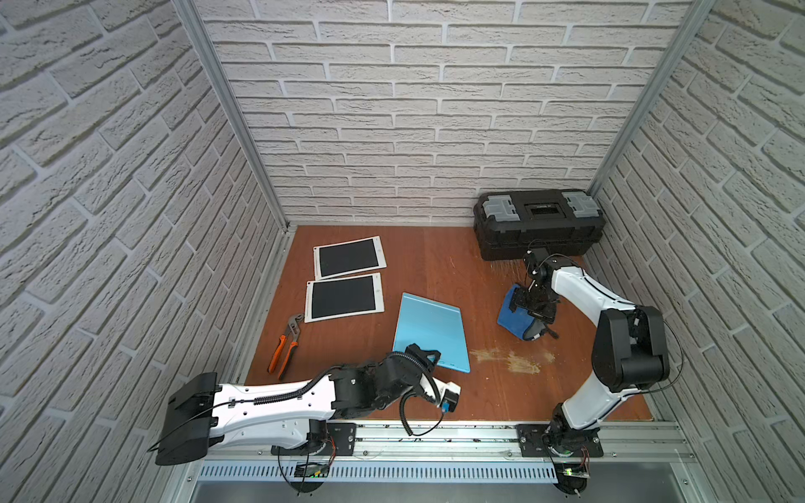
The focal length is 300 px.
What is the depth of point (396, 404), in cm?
60.3
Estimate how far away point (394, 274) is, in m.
1.076
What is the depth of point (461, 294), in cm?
104.1
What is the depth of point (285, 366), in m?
0.858
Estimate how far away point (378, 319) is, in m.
0.962
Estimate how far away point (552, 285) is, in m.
0.676
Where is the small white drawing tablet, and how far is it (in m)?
(352, 257), 1.126 m
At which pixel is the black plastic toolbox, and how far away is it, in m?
(510, 224), 0.999 m
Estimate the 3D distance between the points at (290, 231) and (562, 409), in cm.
110.0
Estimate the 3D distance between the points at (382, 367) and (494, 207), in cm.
70.7
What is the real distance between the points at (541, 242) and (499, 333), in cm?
34.5
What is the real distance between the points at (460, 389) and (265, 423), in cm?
36.7
